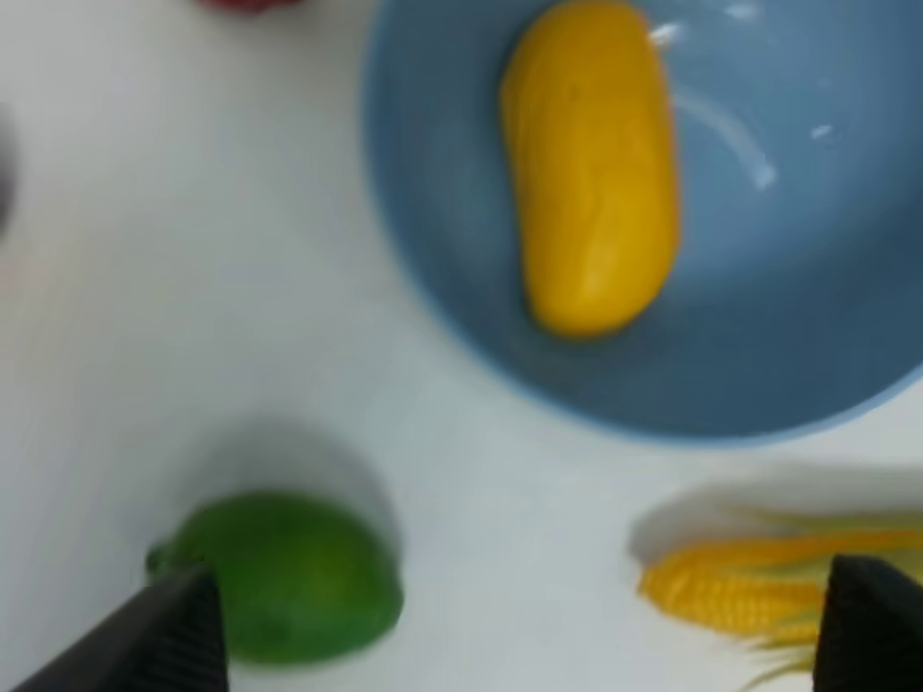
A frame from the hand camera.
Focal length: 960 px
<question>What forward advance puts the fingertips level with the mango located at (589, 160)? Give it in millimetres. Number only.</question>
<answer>188</answer>
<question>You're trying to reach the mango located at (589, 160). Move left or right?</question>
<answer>right</answer>
